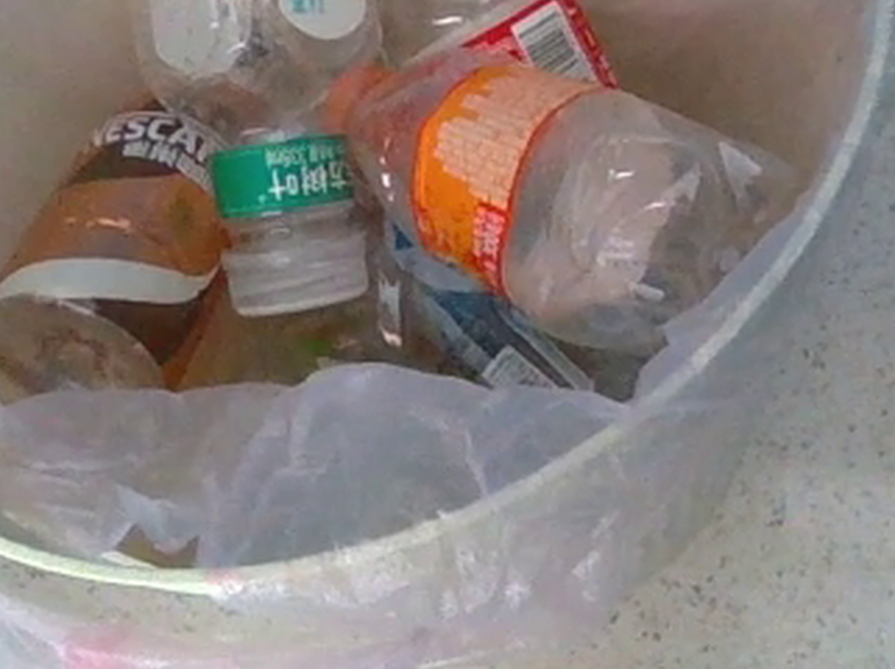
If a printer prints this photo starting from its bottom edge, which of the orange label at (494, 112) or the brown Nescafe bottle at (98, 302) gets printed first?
the brown Nescafe bottle
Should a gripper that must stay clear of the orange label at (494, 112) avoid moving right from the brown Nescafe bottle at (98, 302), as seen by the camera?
yes
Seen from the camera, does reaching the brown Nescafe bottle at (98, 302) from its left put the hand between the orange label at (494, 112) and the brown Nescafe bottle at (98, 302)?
no
